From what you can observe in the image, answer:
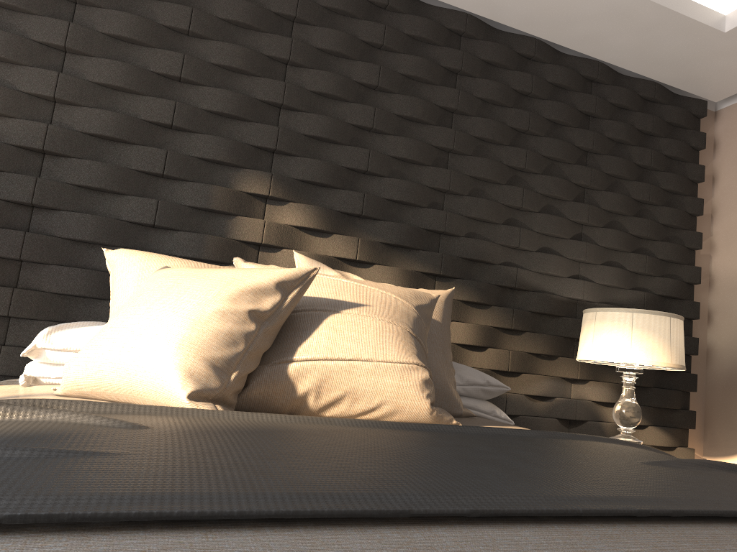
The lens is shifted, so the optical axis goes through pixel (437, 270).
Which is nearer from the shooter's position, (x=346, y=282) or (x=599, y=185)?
(x=346, y=282)

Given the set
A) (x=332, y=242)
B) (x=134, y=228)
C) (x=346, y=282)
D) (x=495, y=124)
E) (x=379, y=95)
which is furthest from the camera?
(x=495, y=124)

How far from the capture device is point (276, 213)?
8.60ft

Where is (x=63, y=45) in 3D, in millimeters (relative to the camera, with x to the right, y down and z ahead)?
(-1370, -822, 2319)

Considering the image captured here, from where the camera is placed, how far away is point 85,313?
2.29 m

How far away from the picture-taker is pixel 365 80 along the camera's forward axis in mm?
2821

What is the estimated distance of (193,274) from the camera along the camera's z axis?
5.08ft

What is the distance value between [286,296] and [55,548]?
1028 millimetres

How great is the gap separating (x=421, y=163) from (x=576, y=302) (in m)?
1.07

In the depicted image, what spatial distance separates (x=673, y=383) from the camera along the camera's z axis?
343cm

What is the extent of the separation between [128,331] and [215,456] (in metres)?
0.74

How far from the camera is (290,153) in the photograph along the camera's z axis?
104 inches

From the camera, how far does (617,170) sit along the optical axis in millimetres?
3373

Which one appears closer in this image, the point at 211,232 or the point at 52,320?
the point at 52,320

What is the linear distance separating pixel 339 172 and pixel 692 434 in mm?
2415

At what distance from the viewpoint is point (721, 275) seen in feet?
11.9

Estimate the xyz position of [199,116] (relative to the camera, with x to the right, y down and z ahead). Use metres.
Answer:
(-0.95, -0.61, 2.51)

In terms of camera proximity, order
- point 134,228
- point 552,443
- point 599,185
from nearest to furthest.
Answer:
point 552,443 → point 134,228 → point 599,185

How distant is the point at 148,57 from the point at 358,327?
157 centimetres

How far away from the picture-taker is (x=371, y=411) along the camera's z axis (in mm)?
1595

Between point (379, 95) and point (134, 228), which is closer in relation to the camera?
point (134, 228)

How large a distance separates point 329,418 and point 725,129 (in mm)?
3366

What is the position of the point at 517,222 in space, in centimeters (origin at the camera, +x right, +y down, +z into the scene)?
(39, -23, 312)
